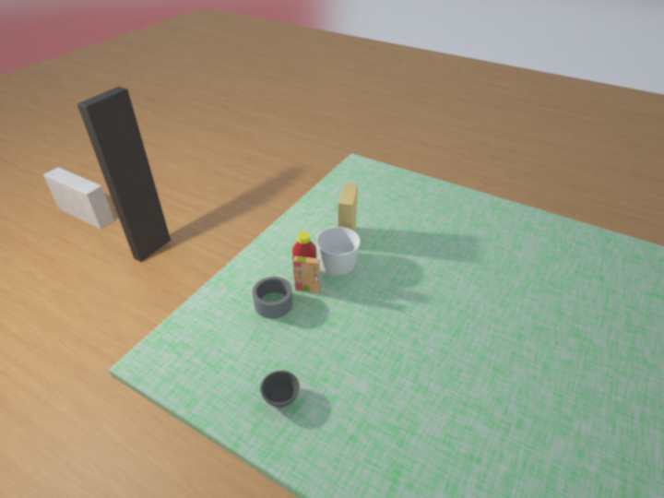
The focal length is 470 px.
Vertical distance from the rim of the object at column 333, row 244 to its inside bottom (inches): 2.8 inches
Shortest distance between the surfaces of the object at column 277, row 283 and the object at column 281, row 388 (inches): 6.6 inches
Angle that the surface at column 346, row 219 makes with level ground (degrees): 90 degrees
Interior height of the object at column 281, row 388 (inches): 1.3 inches
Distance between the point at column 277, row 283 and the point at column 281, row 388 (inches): 10.9 inches
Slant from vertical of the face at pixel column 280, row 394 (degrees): 90 degrees
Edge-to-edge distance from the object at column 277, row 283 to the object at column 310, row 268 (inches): 0.8 inches
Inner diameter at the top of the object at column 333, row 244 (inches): 4.2 inches
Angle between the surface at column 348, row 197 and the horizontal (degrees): 1 degree
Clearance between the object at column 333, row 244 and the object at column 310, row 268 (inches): 1.9 inches
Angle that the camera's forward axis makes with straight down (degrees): 49 degrees
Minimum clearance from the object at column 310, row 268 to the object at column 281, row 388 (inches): 10.1 inches
